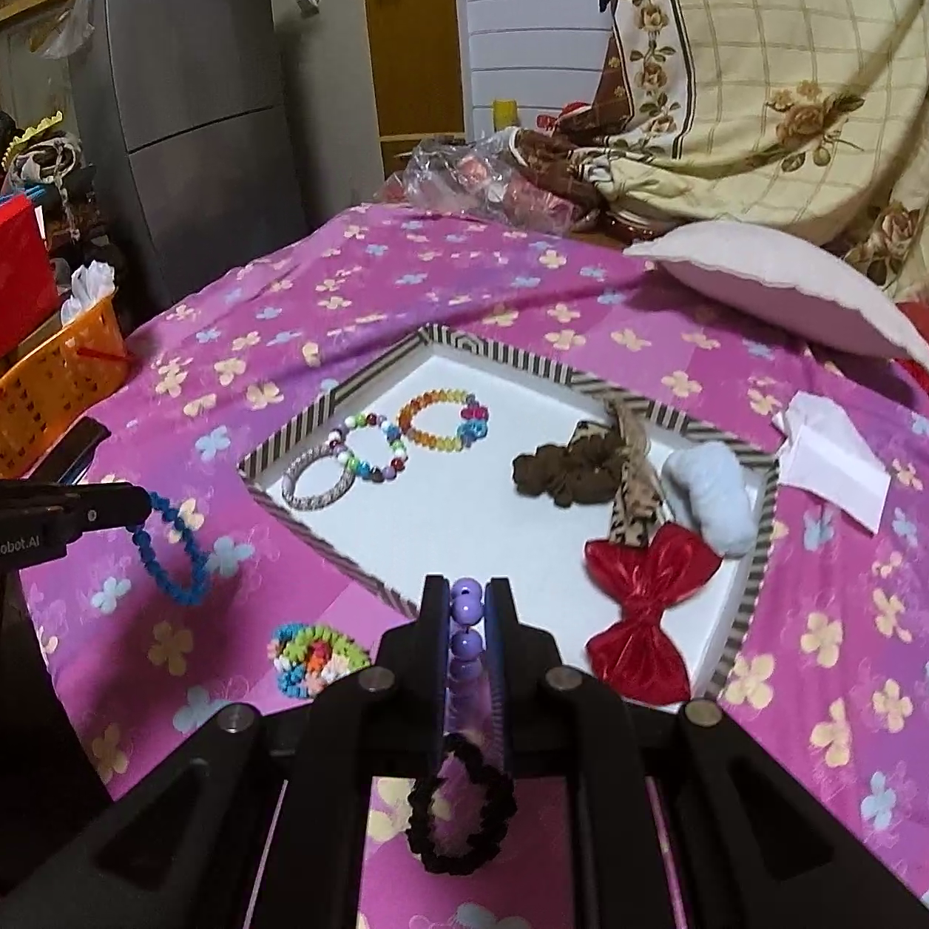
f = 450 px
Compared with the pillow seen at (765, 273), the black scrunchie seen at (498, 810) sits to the left in the photo.
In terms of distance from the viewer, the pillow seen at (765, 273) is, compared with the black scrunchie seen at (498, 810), farther.
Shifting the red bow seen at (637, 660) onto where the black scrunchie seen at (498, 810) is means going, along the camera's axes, 7.4 cm to the left, 6.4 cm down and 3.6 cm back.
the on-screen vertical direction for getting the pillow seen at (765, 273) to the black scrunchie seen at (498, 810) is down
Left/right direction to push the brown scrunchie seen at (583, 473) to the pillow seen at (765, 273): right.
